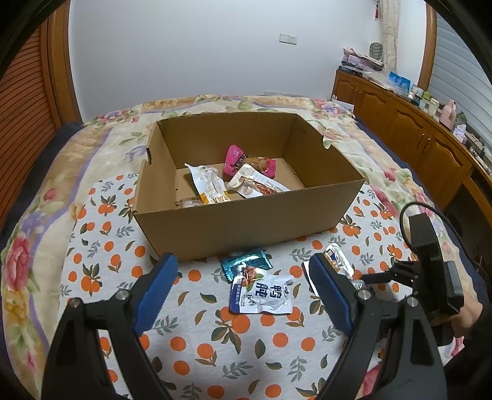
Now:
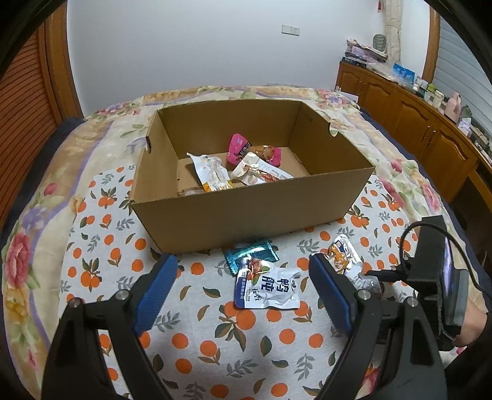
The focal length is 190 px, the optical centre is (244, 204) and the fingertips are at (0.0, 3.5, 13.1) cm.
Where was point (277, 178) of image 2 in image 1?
[272, 189]
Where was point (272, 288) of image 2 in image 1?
[265, 294]
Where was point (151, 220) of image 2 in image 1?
[151, 229]
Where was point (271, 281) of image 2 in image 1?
[264, 287]
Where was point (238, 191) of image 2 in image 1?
[236, 203]
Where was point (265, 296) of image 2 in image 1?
[259, 301]
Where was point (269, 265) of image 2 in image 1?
[263, 273]
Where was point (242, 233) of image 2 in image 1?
[237, 242]
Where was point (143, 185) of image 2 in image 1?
[144, 196]
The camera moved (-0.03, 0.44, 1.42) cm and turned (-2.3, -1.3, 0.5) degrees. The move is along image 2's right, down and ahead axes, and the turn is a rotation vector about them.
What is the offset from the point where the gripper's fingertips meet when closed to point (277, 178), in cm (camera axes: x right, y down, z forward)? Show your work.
Same point in image 1: (272, 189)
Lens distortion: small
Without the rotation = (272, 189) rotated by (2.3, 1.3, -0.5) degrees = (276, 181)
Shift in y = 181 − 178 = 3 px, too small to triangulate
Depth by eye ≈ 33.6 cm
Right of the camera ≈ 6.0 cm
Down from the camera ≈ -4.7 cm
Offset = (right, down, depth) − fingertips = (6.0, -4.7, 33.6) − (0.0, 3.5, 13.1) = (6.0, -8.2, 20.5) cm
Would the fingertips close on that exact spot? no
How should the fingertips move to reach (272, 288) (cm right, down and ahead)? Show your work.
Same point in image 1: (265, 294)
Lens distortion: small
Without the rotation = (265, 294) rotated by (2.3, 1.3, -0.5) degrees = (270, 285)
Shift in y = 285 − 288 = -3 px, too small to triangulate
Depth by eye ≈ 21.8 cm
Right of the camera ≈ 3.5 cm
Down from the camera ≈ 10.4 cm
Offset = (right, down, depth) − fingertips = (3.5, 10.4, 21.8) − (0.0, 3.5, 13.1) = (3.5, 6.9, 8.7) cm
Would the fingertips close on that exact spot? no
